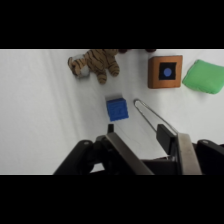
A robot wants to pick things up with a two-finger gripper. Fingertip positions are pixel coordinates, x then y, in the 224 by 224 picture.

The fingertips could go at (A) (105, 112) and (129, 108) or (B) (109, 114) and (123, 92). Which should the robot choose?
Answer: A

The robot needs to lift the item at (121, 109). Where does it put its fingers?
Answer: [[104, 111], [128, 106]]

